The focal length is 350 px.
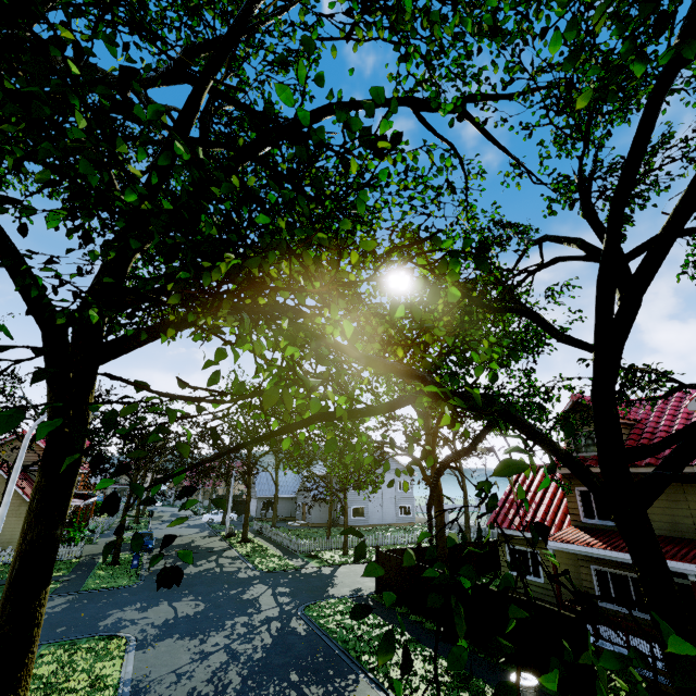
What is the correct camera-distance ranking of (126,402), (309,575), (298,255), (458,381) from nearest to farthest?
(126,402)
(298,255)
(458,381)
(309,575)

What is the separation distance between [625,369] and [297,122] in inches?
435

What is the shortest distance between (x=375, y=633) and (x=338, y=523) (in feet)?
103

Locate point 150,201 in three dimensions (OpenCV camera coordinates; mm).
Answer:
(-1630, -1208, 2873)

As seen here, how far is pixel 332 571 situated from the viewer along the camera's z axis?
78.1 feet

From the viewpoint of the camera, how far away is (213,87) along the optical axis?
9.02m

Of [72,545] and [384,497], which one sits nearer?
[72,545]

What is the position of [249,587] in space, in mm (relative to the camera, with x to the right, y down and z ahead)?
(-5670, 13814, 20047)

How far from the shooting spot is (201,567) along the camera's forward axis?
24.5 m

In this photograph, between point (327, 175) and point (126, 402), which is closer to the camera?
point (126, 402)

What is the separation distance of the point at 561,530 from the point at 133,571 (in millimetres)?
25703

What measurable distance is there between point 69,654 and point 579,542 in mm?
19164

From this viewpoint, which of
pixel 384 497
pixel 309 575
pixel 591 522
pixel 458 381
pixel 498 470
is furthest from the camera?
pixel 384 497

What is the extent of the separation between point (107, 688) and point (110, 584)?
40.6ft

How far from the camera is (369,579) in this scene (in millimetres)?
22094

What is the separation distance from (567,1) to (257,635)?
62.1ft

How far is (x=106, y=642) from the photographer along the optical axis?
43.4 feet

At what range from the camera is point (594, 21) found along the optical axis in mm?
2686

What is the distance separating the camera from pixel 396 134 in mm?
2723

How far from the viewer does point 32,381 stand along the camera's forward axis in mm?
1911

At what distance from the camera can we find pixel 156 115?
247cm

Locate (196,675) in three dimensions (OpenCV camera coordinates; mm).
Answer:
(-4846, 10474, 11117)

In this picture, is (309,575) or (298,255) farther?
(309,575)
